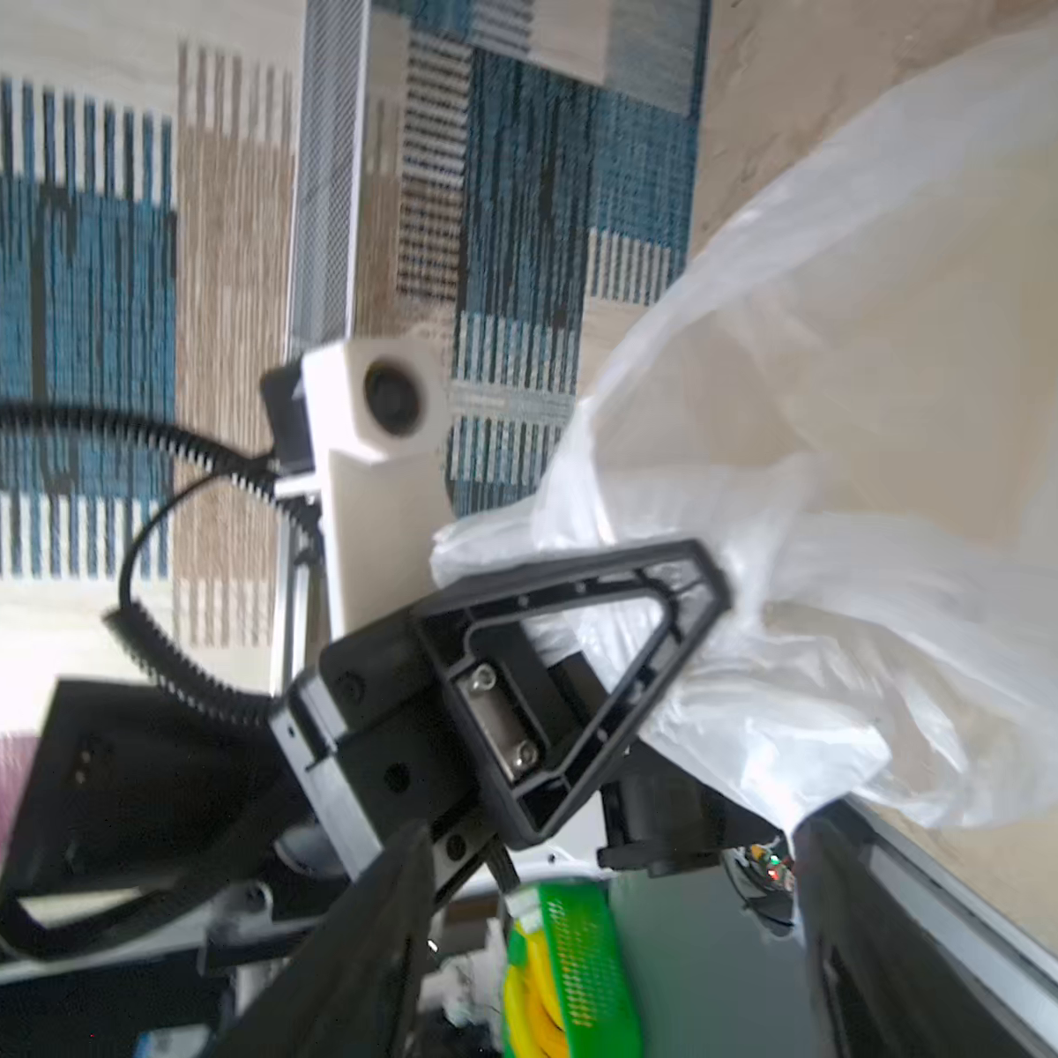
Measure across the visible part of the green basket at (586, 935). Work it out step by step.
True size ≈ 8.4 cm
Opposite edges: (555, 978), (621, 964)
Size in the image = √((621 − 555)² + (978 − 964)²) = 67 px
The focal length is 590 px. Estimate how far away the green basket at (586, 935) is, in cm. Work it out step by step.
Depth = focal length × true size / size in the image = 590 × 8.4 / 67 = 74.0 cm
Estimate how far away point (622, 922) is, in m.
0.760
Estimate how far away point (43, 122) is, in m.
0.509
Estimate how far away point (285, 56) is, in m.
0.563
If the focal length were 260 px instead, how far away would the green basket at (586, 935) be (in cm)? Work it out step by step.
Depth = focal length × true size / size in the image = 260 × 8.4 / 67 = 32.6 cm
